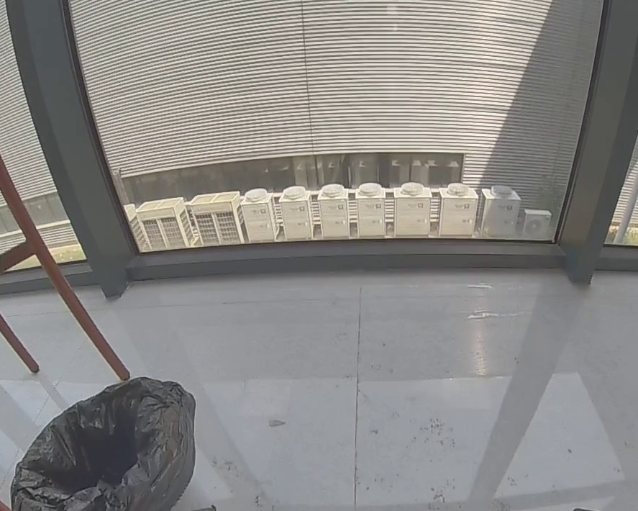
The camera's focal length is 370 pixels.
depth reading for the spot at (x=396, y=408) ... 29.2 inches
the spot at (x=316, y=328) depth estimate ... 39.3 inches
range the spot at (x=263, y=380) to the spot at (x=396, y=408) ... 12.8 inches
